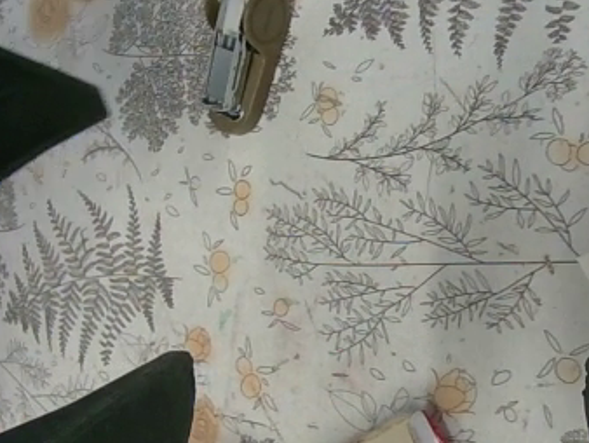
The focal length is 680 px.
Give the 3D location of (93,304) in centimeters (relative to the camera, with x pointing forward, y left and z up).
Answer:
(39.5, 11.1, -4.7)

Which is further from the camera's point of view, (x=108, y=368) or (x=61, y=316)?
(x=61, y=316)

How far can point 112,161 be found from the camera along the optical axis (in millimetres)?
387

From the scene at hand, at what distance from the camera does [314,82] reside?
0.990 feet

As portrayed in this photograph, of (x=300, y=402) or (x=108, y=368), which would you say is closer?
(x=300, y=402)

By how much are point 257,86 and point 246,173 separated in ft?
0.131

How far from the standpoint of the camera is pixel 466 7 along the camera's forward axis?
0.846ft

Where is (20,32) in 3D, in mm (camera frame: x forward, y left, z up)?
(445, 162, 112)

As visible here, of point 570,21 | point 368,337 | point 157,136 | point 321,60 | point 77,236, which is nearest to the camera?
point 570,21

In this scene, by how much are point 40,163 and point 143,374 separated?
1.066 feet

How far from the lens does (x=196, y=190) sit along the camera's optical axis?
346 mm

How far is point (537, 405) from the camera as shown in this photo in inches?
9.15

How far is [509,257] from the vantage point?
0.794 ft

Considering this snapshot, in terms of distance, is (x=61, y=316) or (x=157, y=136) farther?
(x=61, y=316)

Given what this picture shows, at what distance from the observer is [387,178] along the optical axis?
10.88 inches

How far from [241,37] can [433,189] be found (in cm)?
10.7

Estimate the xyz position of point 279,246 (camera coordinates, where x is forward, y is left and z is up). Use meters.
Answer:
(0.311, 0.006, -0.012)

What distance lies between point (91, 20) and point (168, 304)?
16.4 centimetres

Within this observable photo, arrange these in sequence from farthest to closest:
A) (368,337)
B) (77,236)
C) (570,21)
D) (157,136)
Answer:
(77,236) > (157,136) > (368,337) > (570,21)

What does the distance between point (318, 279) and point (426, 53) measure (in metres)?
0.104

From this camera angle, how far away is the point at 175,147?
14.03 inches

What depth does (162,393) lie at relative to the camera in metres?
0.133

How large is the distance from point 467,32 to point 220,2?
0.111 metres
